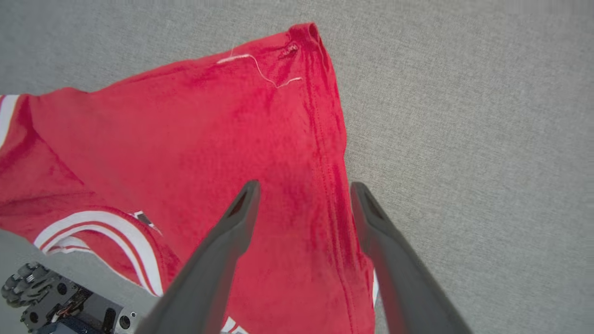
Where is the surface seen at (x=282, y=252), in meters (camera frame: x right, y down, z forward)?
(-0.009, 0.063, 0.166)

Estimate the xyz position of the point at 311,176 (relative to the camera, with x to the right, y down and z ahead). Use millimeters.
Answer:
(11, 8, 165)

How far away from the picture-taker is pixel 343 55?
0.572ft

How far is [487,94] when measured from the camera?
0.171m

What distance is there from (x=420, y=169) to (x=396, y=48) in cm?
9.4

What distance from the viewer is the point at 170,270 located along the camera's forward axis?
0.574 feet

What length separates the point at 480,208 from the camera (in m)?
0.172

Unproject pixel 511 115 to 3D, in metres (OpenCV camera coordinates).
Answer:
(0.166, -0.038, 0.170)

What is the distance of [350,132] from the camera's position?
0.572 feet

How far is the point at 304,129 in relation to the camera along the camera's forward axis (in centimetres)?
16.5

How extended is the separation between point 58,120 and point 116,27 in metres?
0.091

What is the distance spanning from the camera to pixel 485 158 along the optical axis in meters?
0.171

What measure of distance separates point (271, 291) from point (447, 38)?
0.234 meters

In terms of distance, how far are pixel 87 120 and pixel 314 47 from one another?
0.187m

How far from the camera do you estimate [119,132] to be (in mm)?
175

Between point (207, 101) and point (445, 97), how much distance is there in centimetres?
18.2

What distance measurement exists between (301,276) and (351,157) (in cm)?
9.6

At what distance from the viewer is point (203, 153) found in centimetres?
17.2
